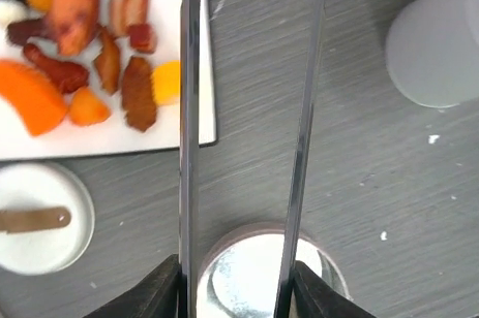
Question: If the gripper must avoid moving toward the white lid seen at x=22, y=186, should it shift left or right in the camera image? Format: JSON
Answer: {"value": "right"}

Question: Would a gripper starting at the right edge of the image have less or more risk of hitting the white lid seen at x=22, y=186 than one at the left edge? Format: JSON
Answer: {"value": "less"}

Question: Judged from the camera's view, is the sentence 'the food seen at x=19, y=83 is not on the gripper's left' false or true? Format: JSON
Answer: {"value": "false"}

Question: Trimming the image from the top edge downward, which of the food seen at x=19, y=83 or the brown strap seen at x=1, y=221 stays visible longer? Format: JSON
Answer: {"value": "the brown strap"}

